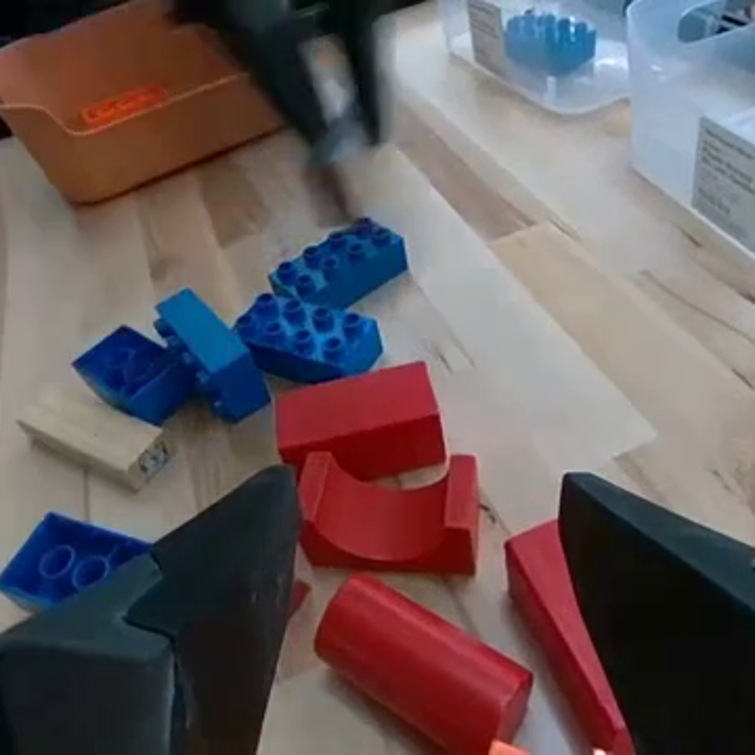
Sorting items by how far they are from the camera, closest first, does the red cylinder near 426,670 come after the blue brick near 342,269?
no
Would a depth camera at this viewpoint give the red cylinder near 426,670 a greater depth reading than the blue brick near 342,269?
no
